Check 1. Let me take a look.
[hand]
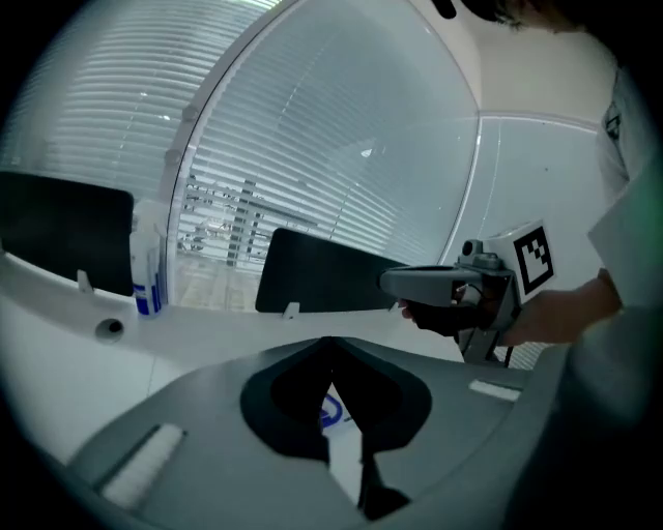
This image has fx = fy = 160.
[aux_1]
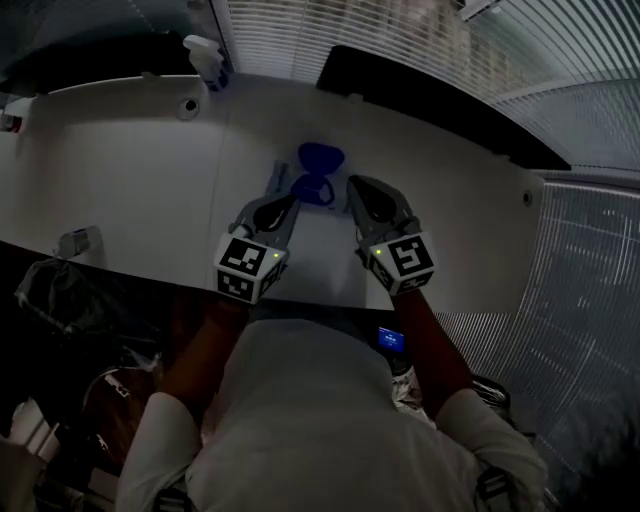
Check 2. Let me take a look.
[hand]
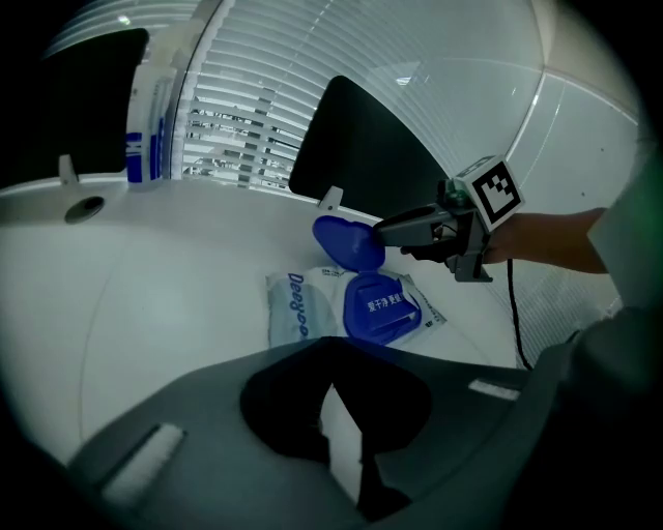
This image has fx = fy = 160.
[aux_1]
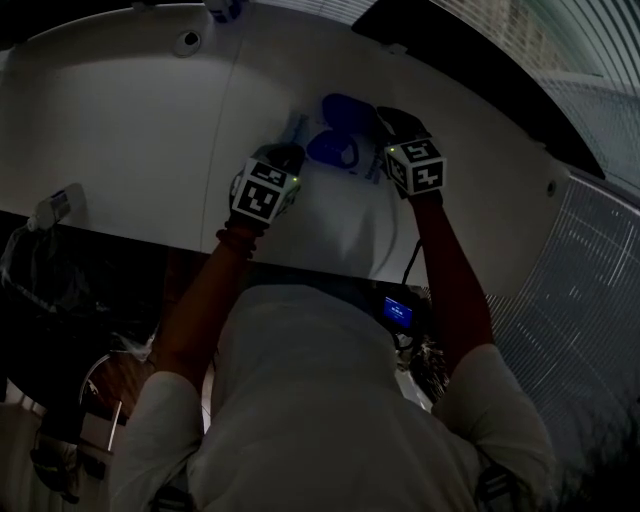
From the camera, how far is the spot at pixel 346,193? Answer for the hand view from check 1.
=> 17.4 in.
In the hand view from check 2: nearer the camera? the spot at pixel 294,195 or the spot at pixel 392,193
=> The spot at pixel 294,195.
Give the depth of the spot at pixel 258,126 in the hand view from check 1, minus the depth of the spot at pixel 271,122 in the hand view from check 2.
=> 2.0 in.
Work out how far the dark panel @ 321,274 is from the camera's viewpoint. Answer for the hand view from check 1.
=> 17.2 in.
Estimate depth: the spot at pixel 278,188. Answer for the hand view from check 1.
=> 13.5 in.
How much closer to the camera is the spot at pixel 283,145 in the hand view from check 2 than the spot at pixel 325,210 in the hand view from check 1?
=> 7.5 in.
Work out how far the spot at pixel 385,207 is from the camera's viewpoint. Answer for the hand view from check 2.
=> 17.0 in.
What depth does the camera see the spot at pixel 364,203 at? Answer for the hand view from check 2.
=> 15.3 in.
